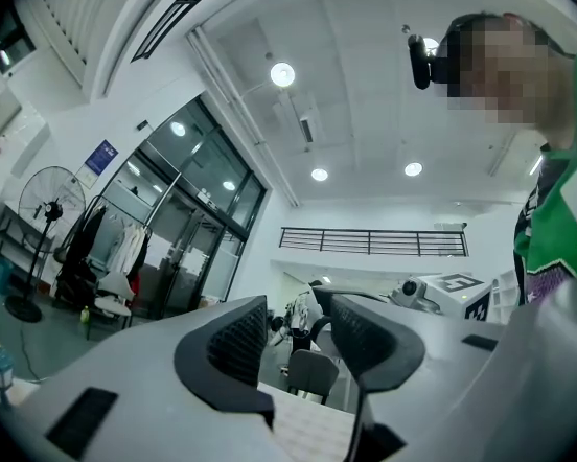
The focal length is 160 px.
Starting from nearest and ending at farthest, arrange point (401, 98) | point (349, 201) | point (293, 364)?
point (293, 364)
point (401, 98)
point (349, 201)

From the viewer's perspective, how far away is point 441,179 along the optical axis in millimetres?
4380

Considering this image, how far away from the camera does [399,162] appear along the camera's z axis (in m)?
4.612

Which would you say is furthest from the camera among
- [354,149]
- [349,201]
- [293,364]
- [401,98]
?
[349,201]

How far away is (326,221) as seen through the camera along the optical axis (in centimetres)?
596.4

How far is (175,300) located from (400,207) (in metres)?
7.399

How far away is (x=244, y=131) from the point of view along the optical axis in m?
3.928

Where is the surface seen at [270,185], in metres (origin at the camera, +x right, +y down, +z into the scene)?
(-0.664, -1.618, 5.506)

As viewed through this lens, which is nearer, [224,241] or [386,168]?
[224,241]

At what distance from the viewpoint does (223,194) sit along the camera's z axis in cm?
419.3

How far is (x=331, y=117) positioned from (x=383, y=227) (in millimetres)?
4035

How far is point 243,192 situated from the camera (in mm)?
4898

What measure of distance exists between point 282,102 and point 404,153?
4.289 meters

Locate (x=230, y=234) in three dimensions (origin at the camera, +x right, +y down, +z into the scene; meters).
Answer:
(-1.680, 0.116, 4.497)

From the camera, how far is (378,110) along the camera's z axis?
11.291 ft

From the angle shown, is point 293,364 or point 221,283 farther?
point 221,283

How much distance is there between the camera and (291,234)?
6.218 m

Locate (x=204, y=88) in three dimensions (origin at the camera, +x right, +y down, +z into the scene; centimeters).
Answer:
(-200.7, -322.4, 263.1)

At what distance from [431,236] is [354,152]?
12.983 feet

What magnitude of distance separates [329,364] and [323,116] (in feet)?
18.306

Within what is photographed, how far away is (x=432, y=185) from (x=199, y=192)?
7834 mm

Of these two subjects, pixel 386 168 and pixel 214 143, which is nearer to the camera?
pixel 214 143

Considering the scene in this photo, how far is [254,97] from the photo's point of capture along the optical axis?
3.800 meters
